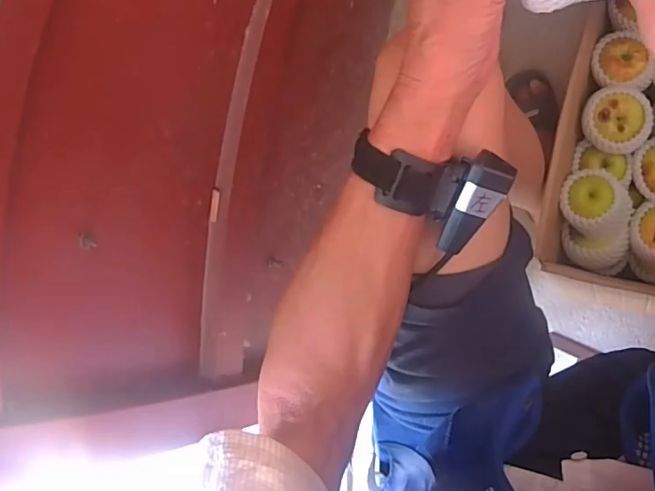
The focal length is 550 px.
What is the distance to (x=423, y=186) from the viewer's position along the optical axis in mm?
326

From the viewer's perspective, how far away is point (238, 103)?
1.941ft

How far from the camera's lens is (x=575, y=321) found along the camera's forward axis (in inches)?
29.56

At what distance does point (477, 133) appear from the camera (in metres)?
0.364

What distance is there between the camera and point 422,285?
0.394m

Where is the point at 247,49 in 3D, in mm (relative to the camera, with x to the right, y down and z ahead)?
(-102, -214, 594)

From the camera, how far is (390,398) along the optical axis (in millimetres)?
463

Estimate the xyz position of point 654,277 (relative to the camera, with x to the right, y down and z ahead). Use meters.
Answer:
(0.419, 0.048, 0.614)

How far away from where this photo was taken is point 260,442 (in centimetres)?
30.7

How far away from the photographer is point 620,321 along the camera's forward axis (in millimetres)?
723

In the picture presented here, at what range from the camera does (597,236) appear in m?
0.582

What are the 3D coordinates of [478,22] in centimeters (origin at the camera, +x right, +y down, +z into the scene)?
(8.0, -12.6, 28.2)
